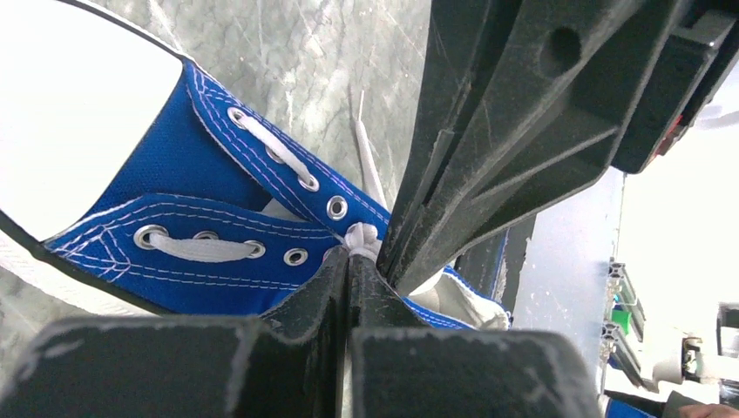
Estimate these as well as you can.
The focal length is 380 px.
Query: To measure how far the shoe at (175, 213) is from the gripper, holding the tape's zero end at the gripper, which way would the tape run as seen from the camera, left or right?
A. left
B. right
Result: A
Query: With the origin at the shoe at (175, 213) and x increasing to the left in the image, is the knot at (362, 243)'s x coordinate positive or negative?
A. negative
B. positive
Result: A
